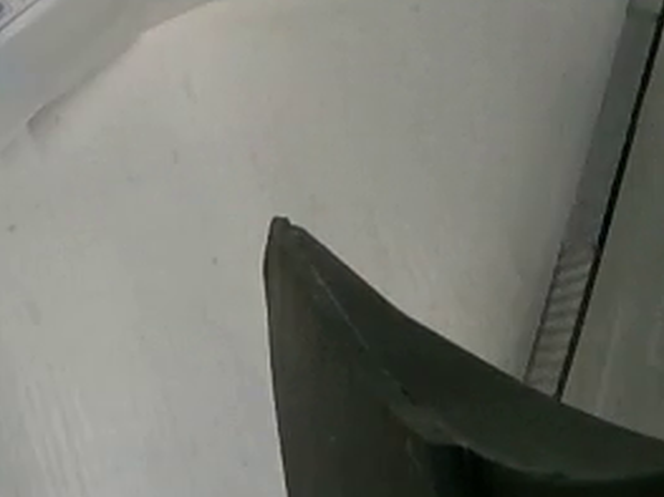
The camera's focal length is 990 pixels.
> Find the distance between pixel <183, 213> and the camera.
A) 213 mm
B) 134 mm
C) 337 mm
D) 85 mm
C
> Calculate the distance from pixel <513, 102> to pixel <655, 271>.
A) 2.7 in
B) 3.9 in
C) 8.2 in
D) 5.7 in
A
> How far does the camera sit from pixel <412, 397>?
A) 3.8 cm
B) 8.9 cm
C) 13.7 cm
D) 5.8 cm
B
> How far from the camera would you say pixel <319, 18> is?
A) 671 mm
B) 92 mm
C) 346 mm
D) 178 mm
C
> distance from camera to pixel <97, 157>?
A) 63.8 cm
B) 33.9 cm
B
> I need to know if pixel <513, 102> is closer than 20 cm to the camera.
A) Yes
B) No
B
